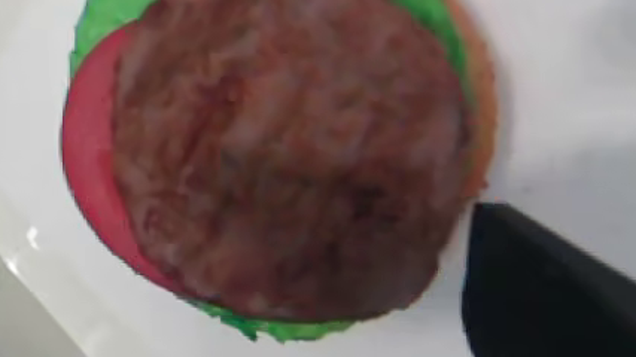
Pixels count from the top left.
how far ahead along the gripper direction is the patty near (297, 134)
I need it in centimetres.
2.9cm more.

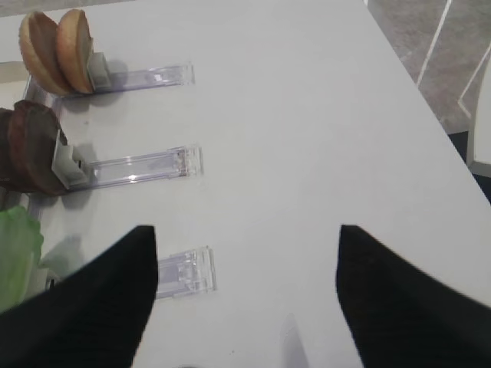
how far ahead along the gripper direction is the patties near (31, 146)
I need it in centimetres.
21.7cm more.

